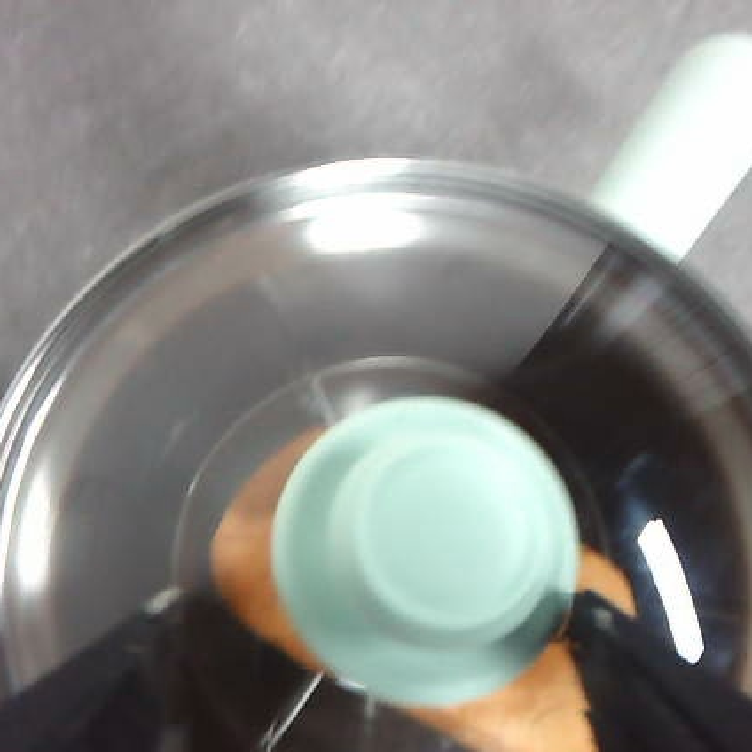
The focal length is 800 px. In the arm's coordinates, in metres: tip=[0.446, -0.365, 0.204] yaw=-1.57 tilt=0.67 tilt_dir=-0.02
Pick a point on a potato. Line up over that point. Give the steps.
Potato: at (532, 699)
Spot straight below the gripper: (383, 620)
Gap right in the picture ≈ 0.029 m
Gap up in the picture ≈ -0.012 m
Picture right, in the arm's axes = (cos(yaw), sin(yaw)) = (cos(-1.57), sin(-1.57)) = (0.001, -1.000)
Picture up, in the arm's axes = (-sin(yaw), cos(yaw)) = (1.000, 0.001)
Move = gap right × picture right + gap up × picture up = 0.029 × (0.001, -1.000) + (-0.012) × (1.000, 0.001) = (-0.012, -0.029) m
Target = tip + move = (0.446, -0.365) + (-0.012, -0.029) = (0.434, -0.394) m
Distance to move = √((-0.012)² + (-0.029)²) = 0.031 m
Lined up before the move (within 0.02 m)? 0.031 ≥ 0.02, so no
